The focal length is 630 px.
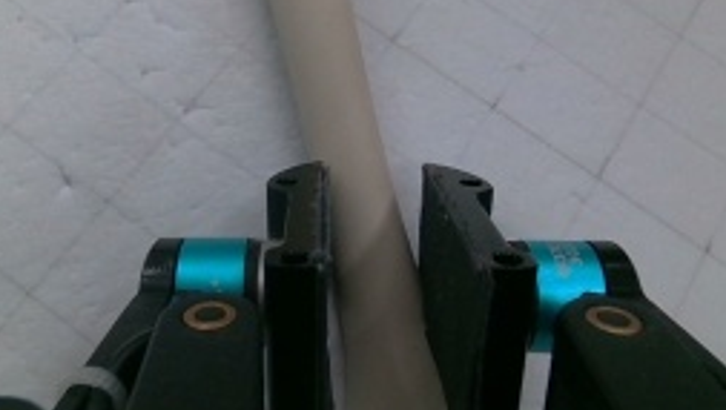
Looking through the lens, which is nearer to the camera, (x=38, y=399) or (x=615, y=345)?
(x=615, y=345)

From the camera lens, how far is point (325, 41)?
0.347ft

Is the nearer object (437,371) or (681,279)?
(437,371)

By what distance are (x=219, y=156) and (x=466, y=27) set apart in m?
0.057

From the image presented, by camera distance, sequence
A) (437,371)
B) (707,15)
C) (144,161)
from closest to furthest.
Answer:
(437,371), (144,161), (707,15)

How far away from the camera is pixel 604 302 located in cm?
7.1

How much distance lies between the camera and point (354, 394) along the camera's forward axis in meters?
0.093

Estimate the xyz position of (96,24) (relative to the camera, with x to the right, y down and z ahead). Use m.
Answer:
(-0.052, -0.035, 0.116)

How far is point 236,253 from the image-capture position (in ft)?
0.248

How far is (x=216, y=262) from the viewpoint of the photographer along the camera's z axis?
0.075 meters

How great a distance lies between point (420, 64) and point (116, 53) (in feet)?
0.194

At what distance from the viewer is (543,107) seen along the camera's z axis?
0.126m

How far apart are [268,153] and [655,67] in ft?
0.271

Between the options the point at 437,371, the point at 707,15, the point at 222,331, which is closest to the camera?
the point at 222,331

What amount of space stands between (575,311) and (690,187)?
2.82 inches

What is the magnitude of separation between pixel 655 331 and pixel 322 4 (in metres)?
0.073

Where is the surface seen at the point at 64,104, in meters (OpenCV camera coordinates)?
(-0.055, -0.019, 0.111)

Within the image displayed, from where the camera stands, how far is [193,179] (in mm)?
111

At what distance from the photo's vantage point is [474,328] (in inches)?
2.89

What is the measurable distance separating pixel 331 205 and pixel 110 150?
1.75 inches

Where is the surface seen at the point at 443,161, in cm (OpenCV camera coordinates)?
(1.5, -0.8, 12.0)

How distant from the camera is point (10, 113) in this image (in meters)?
0.108

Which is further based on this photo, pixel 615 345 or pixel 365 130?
pixel 365 130
